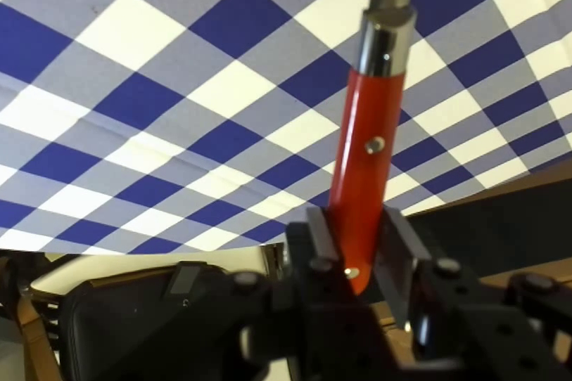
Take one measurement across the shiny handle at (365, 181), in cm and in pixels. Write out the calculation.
Real size: about 1.5 cm
Endpoints: (332, 176), (384, 184)
Size in pixels = sqrt((384 - 332)^2 + (184 - 176)^2) = 53 px
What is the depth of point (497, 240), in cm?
100.6
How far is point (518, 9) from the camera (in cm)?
32.3
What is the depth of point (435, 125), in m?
0.43
